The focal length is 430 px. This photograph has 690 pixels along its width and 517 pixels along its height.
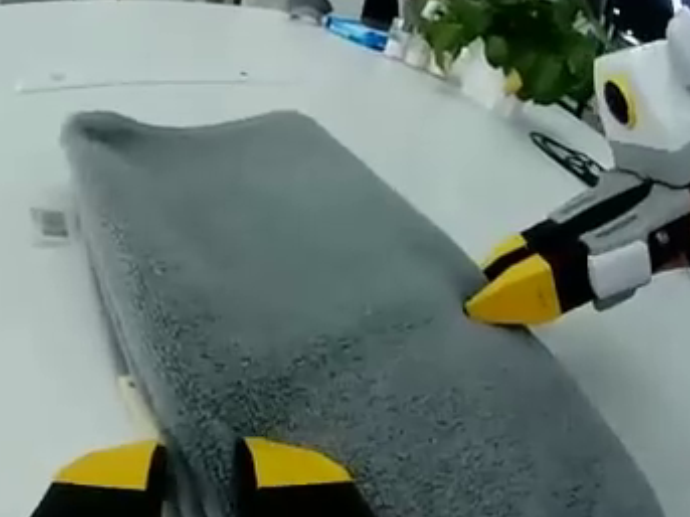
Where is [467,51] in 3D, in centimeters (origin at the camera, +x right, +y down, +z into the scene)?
(26.8, -39.4, 75.5)

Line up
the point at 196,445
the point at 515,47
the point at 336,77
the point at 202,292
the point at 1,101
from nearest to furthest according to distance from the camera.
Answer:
the point at 196,445 < the point at 202,292 < the point at 1,101 < the point at 336,77 < the point at 515,47

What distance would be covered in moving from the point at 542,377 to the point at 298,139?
192 mm

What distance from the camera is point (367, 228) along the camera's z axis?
216mm

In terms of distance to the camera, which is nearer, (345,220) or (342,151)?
(345,220)

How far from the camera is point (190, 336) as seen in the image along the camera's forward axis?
128 millimetres

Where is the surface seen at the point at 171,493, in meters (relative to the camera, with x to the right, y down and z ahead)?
(-0.046, 0.070, 0.104)

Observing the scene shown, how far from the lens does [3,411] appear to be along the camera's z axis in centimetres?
10.0

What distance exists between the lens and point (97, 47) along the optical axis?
40.4 centimetres

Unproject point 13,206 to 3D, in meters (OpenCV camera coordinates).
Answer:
(-0.167, -0.028, 0.169)

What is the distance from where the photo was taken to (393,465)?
0.125m

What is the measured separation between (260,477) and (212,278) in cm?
8.4

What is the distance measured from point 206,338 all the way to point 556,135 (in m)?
0.950

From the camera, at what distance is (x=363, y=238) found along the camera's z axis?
20.8 centimetres

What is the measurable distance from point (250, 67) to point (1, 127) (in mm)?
313

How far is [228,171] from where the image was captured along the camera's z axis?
209 mm

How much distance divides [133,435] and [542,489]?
0.496ft

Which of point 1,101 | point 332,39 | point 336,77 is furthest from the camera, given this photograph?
point 332,39

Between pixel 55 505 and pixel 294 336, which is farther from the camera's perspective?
pixel 294 336

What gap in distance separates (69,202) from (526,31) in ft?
2.415

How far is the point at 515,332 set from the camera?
0.674 feet

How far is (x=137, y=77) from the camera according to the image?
13.83 inches

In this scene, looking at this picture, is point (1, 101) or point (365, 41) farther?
point (365, 41)
